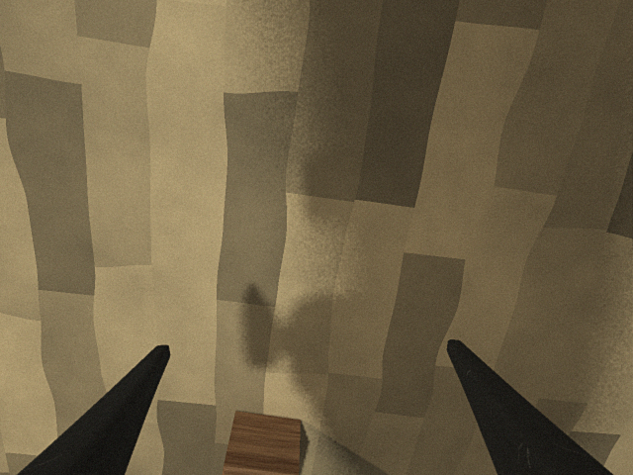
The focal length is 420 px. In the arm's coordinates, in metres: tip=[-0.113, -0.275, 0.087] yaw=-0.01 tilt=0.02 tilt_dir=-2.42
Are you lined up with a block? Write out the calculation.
Block: pixel (262, 445)
Going straight down, the gripper lands at: (310, 224)
Error right in the image ≈ -0.028 m
Error up in the image ≈ -0.119 m
Image right, in the arm's axes = (cos(yaw), sin(yaw)) = (cos(-0.01), sin(-0.01)) = (1.000, -0.010)
Image up, in the arm's axes = (-sin(yaw), cos(yaw)) = (0.010, 1.000)
Move = error right × image right + error up × image up = -0.028 × (1.000, -0.010) + (-0.119) × (0.010, 1.000) = (-0.029, -0.119) m
New position = tip + move = (-0.113, -0.275) + (-0.029, -0.119) = (-0.142, -0.394) m
Length of the move = √((-0.029)² + (-0.119)²) = 0.122 m
Lined up (within 0.02 m)? 0.122 ≥ 0.02, so no
